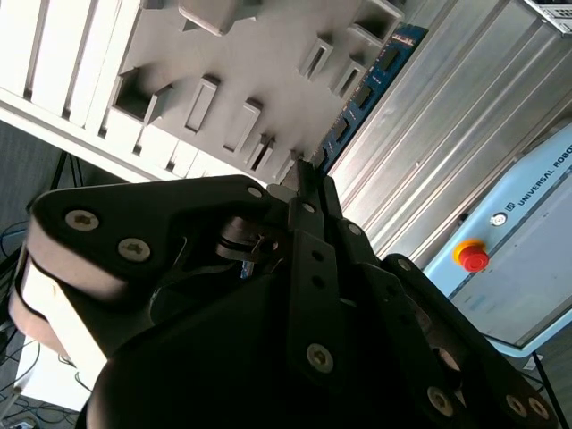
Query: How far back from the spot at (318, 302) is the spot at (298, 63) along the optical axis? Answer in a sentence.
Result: Subtracting the depth of the spot at (318, 302) from that of the spot at (298, 63) gives 9.9 inches.
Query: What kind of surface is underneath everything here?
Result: A grooved silver metal worktable
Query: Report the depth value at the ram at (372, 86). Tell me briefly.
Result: The depth at the ram at (372, 86) is 5.7 inches.
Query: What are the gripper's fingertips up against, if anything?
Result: The fingertips appear to be at the end of a thin blue circuit board with dark chips.
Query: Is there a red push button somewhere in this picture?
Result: Yes, there is a red push button on the light-blue control panel.
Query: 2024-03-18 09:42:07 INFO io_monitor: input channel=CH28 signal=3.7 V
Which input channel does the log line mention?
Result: The log line mentions input channel CH28.
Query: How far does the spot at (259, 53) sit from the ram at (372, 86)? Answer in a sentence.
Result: distance from the ram at (372, 86) to the spot at (259, 53) is roughly 8.5 inches
